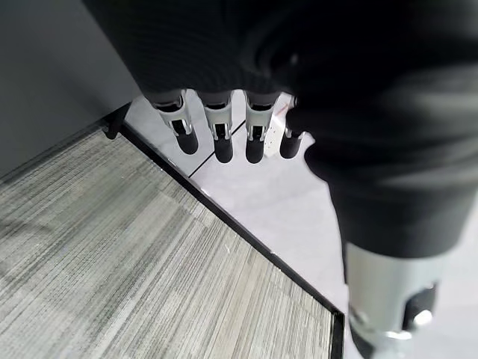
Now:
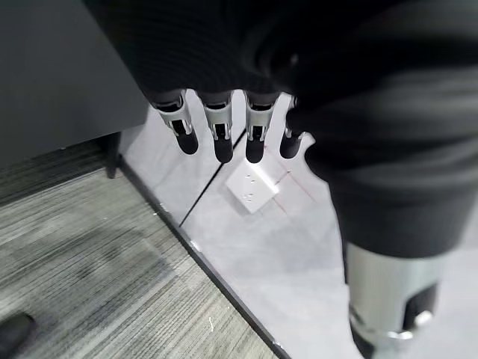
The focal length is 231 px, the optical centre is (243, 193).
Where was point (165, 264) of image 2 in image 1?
[183, 210]
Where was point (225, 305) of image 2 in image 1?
[233, 234]
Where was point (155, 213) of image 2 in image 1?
[161, 169]
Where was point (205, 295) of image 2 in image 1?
[218, 229]
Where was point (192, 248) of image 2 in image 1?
[203, 194]
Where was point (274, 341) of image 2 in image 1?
[271, 251]
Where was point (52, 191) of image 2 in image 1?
[65, 156]
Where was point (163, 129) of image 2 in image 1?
hidden
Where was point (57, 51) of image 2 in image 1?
hidden
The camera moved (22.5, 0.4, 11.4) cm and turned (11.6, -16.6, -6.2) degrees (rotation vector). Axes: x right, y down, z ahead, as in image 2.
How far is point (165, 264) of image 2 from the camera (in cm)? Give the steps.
Same point in image 1: (183, 210)
Lens distortion: small
With the camera's turn undone = (183, 210) rotated by (-11.6, 16.6, 6.2) degrees = (246, 254)
Disparity in x = 246 - 165 = 81 px
Pixels from centre = 246 - 243 = 3 px
Depth = (focal length * move right - pixels from centre * move ahead) / disparity = (231 * 22.5 - 3 * 11.4) / 81 = (5197.5 - 34.2) / 81 = 5163.3 / 81 = 63.7 cm
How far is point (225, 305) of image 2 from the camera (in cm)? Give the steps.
Same point in image 1: (233, 234)
Lens distortion: small
With the camera's turn undone = (233, 234) rotated by (-11.6, 16.6, 6.2) degrees = (295, 289)
Disparity in x = 295 - 225 = 70 px
Pixels from centre = 295 - 243 = 52 px
Depth = (focal length * move right - pixels from centre * move ahead) / disparity = (231 * 22.5 - 52 * 11.4) / 70 = (5197.5 - 592.8) / 70 = 4604.7 / 70 = 65.8 cm
